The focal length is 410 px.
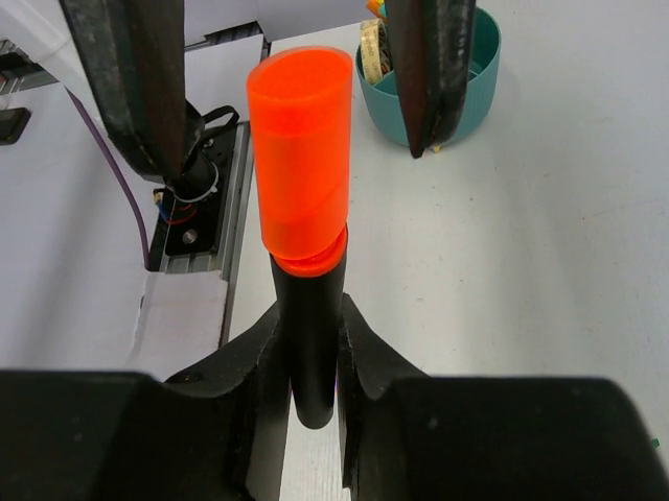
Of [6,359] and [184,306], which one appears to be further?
[6,359]

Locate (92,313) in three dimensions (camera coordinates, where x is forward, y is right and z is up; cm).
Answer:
(50.7, -30.3, -7.1)

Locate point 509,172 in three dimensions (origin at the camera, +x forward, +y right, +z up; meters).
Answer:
(0.443, 0.190, 0.091)

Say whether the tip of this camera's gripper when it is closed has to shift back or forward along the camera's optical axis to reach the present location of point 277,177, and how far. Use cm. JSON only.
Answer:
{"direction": "back", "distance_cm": 8.3}

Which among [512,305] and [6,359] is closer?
[512,305]

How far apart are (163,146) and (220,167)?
0.511 m

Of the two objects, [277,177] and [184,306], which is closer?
[277,177]

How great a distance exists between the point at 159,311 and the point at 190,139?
202 mm

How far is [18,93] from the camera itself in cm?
78.5

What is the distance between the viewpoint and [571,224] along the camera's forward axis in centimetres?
40.0

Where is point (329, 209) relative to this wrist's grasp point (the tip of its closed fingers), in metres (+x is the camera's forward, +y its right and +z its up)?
(-0.076, 0.005, 0.025)

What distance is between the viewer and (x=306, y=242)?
7.8 cm

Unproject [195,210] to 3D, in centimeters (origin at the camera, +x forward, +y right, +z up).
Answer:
(52.1, -17.7, 5.9)

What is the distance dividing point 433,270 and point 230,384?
0.367 meters

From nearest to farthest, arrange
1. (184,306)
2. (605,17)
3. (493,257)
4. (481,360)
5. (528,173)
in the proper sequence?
(481,360) < (493,257) < (528,173) < (184,306) < (605,17)

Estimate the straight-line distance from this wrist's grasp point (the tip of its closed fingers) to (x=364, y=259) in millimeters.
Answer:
294

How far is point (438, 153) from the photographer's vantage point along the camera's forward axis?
478 mm

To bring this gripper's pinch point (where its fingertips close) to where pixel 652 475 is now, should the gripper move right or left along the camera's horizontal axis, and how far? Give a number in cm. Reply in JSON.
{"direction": "right", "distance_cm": 3.0}

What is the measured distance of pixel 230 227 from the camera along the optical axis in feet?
1.670

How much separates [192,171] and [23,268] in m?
0.306

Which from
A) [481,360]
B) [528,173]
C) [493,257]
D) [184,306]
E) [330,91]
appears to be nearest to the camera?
[330,91]

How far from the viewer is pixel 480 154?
463mm

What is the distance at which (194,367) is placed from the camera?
0.267 feet

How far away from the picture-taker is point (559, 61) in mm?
493

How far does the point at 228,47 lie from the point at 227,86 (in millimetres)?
95

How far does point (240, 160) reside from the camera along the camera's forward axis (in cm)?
55.7

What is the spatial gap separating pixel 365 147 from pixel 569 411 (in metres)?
0.499
